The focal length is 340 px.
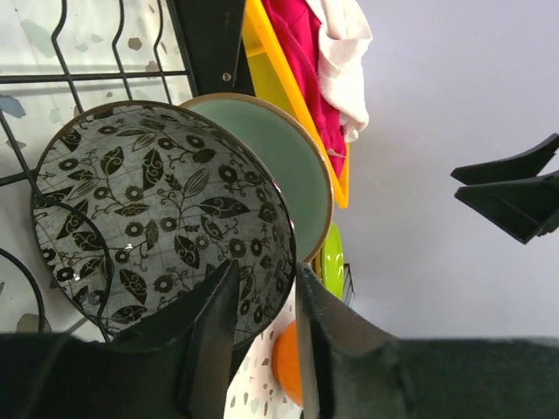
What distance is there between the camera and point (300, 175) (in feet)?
0.629

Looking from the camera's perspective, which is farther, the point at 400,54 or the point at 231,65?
the point at 400,54

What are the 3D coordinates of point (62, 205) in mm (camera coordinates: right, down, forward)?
(-103, -3, 157)

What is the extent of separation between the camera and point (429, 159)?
0.665 metres

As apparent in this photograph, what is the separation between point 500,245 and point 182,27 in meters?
0.702

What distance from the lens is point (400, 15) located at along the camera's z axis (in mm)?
594

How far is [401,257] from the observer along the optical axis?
75.7cm

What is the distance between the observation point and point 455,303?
754 millimetres

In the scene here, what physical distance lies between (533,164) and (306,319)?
1.431 feet

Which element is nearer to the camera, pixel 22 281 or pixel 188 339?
pixel 188 339

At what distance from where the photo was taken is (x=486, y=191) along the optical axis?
0.345 metres

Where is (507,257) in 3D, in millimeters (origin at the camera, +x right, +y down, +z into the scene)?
(452, 93, 683)

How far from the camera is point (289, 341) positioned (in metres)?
0.382

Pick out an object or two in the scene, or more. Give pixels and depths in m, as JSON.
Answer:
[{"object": "pale green bowl", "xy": [293, 166], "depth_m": 0.191}, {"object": "black-white patterned bowl", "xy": [157, 218], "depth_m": 0.185}]

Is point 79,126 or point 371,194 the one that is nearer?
point 79,126

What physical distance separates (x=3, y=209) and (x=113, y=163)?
0.050 metres

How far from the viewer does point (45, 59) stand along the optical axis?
0.568ft

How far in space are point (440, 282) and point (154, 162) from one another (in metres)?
0.729
